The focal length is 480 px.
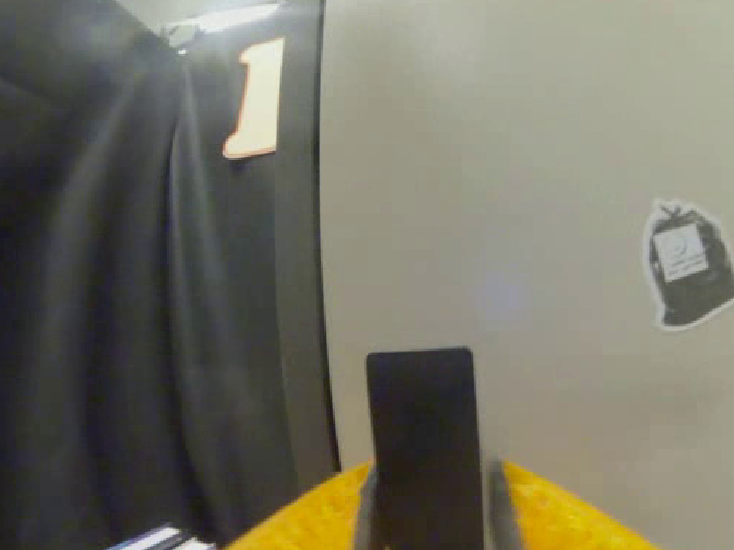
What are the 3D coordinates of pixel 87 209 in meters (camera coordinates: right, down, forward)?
(-0.467, -0.119, 0.691)

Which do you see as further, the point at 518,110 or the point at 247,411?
the point at 247,411

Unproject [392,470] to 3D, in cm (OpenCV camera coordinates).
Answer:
(0.5, 6.1, 12.1)

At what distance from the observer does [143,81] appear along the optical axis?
0.786 metres

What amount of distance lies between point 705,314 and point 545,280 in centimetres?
5.6

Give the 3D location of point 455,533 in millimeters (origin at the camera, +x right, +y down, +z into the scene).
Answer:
(21, 83, 115)

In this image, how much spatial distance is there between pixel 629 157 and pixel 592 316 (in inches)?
2.45

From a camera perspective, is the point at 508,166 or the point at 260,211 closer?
the point at 508,166

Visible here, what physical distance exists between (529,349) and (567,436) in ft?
0.116

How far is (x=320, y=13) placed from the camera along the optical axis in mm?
171

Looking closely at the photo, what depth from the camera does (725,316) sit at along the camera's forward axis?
0.124m

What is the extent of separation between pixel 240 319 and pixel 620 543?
0.660 metres

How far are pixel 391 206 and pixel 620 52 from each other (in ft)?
0.357

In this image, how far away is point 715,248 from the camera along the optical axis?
0.417 ft

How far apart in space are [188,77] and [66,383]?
0.652m

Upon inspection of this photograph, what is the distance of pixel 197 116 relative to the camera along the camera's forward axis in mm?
775

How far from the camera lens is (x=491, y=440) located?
0.464ft

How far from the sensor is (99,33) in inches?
27.31

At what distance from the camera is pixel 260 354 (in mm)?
673

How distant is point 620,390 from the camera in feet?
0.433
